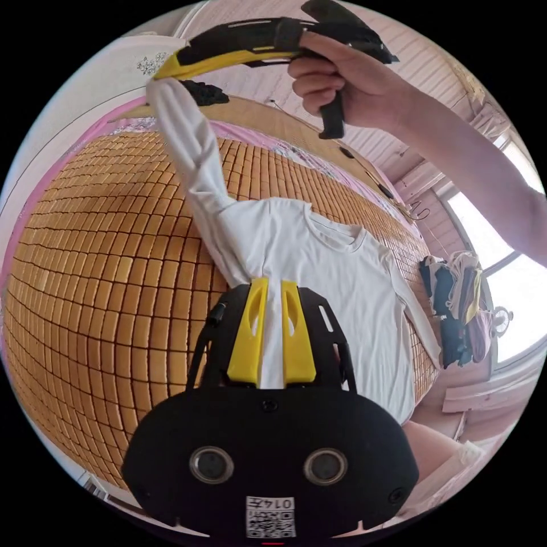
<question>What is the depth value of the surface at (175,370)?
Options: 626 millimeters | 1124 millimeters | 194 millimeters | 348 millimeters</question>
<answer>194 millimeters</answer>
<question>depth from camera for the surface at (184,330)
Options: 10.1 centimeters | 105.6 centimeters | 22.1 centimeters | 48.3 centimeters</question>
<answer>22.1 centimeters</answer>
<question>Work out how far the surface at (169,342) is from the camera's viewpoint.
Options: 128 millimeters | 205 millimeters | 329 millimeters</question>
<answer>205 millimeters</answer>
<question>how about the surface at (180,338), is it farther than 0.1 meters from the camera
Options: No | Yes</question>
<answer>Yes</answer>
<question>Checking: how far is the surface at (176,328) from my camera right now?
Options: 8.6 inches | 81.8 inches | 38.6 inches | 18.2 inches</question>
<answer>8.6 inches</answer>
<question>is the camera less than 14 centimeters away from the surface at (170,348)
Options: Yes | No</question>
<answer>No</answer>
